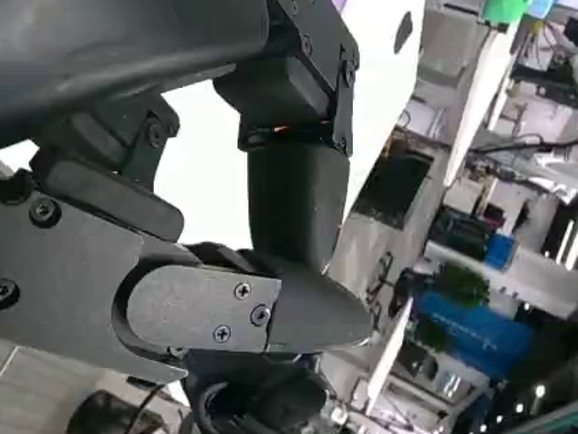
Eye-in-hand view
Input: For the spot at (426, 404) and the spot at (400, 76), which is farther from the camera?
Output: spot at (426, 404)
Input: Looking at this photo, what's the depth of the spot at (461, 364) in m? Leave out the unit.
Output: 4.97
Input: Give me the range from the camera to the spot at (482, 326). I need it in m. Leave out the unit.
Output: 4.91
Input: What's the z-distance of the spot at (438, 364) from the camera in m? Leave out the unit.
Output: 5.03
